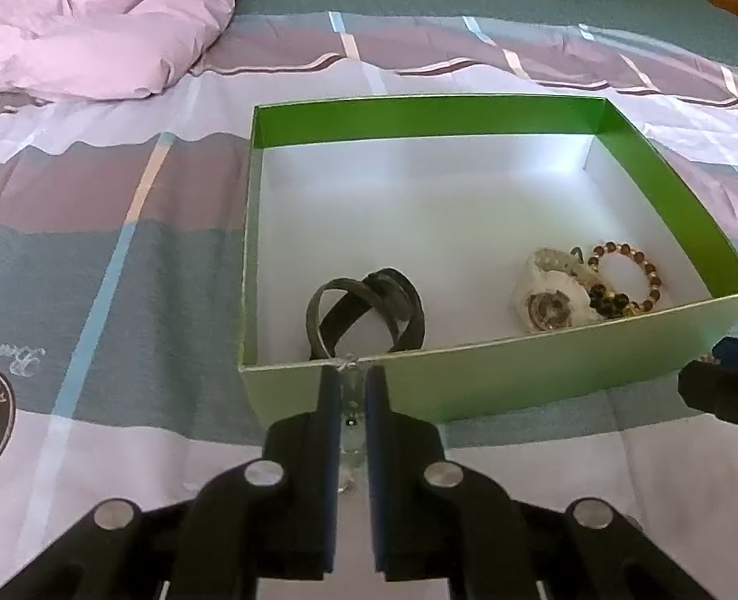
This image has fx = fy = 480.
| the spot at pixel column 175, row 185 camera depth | 359 millimetres |
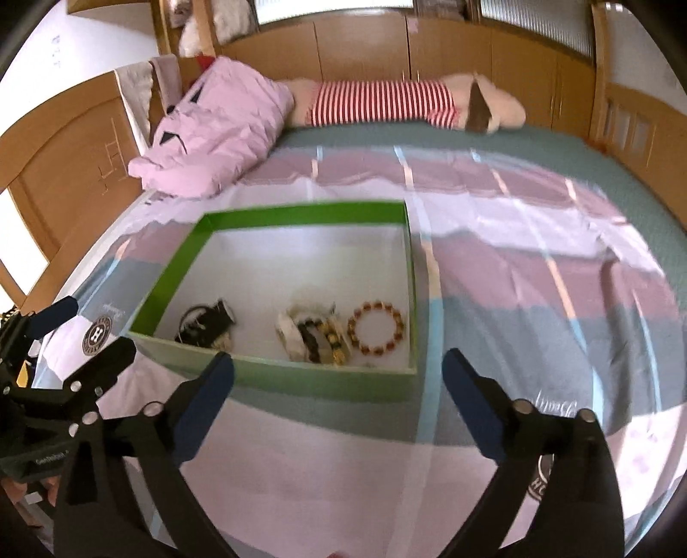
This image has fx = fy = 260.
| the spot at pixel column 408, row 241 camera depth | 252 millimetres |
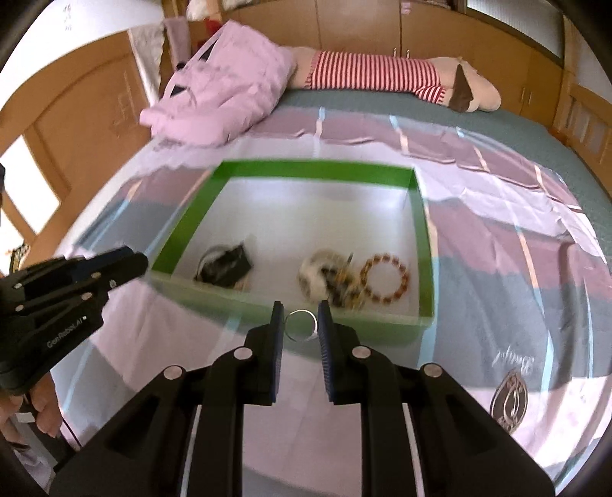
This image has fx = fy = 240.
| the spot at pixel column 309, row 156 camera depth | 439 millimetres |
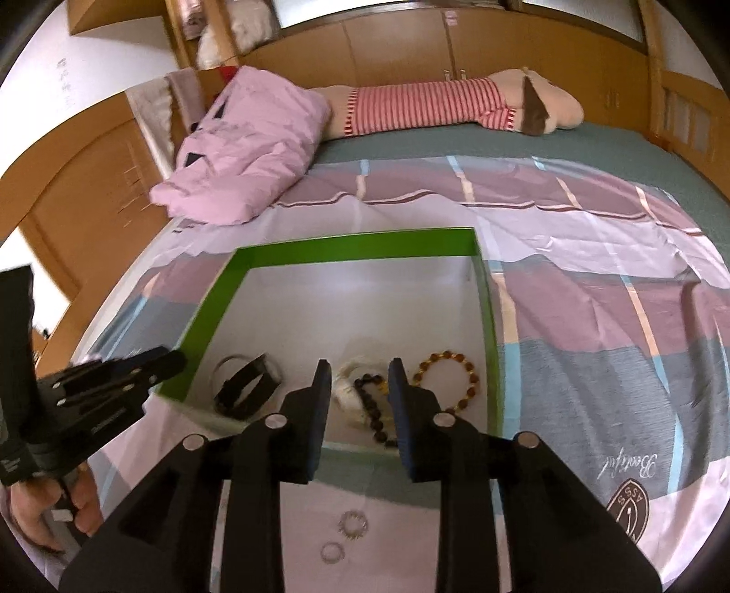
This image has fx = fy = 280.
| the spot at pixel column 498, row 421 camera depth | 134 millimetres |
